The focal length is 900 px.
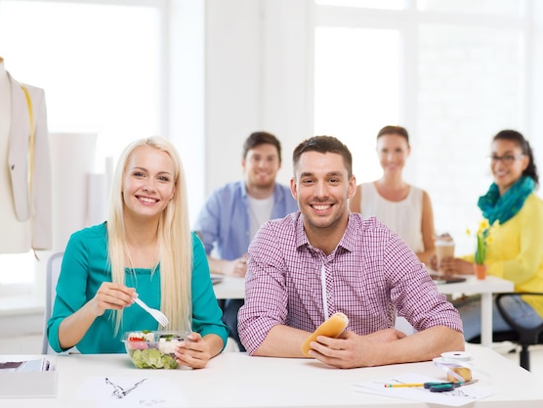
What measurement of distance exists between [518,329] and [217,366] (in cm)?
225

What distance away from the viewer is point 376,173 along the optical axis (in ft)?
18.8

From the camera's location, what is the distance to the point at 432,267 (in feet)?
14.0

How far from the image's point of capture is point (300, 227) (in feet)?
8.93

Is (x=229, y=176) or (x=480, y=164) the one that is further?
(x=480, y=164)

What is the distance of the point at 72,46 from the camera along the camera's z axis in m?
5.13

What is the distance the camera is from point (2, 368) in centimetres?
207

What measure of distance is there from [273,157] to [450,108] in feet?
6.16

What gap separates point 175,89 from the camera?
534cm

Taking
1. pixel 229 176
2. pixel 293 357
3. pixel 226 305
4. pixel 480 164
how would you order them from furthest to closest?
pixel 480 164
pixel 229 176
pixel 226 305
pixel 293 357

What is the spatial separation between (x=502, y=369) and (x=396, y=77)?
371cm

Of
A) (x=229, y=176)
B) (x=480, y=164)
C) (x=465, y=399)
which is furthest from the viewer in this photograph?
(x=480, y=164)

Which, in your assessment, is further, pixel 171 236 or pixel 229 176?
pixel 229 176

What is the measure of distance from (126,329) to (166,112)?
3.02 m

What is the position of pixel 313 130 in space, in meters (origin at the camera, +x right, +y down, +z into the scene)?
(0.25, -0.43, 5.27)

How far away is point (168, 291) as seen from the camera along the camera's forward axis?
2.52 m

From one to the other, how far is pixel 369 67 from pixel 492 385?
3825mm

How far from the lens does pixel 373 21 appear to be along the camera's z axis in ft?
18.6

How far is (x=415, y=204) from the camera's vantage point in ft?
15.2

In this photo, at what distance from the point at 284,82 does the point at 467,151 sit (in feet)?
5.08

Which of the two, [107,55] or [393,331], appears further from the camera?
[107,55]

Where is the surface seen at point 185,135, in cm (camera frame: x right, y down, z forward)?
(-50, -40, 523)

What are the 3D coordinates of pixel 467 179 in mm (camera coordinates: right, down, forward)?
(1297, -162, 6007)
